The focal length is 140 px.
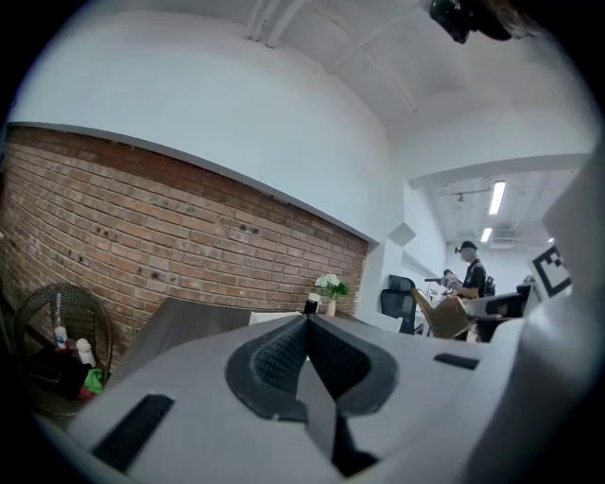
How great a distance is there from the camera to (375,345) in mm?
60

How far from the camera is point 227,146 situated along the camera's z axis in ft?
1.832

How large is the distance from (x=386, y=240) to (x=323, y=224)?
63.7cm

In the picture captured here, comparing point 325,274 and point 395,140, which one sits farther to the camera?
point 395,140

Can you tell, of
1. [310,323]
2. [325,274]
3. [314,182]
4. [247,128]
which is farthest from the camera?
[325,274]

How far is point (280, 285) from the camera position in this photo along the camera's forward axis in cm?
85.4

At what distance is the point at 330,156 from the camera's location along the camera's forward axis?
0.914 m

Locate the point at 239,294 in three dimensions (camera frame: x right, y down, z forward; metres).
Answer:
(-0.357, 0.289, 0.721)

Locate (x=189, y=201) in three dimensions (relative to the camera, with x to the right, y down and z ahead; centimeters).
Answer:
(-57.9, -20.4, 59.0)

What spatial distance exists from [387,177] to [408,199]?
0.370 metres

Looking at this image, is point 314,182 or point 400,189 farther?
point 400,189

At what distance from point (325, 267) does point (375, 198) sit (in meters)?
0.800

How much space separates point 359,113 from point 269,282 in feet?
6.198

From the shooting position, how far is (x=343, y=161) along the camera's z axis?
98.8 centimetres

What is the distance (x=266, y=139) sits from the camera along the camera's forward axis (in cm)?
66.3

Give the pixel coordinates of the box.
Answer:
[271,316]

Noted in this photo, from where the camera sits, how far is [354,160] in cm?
106.1

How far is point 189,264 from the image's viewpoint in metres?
0.590
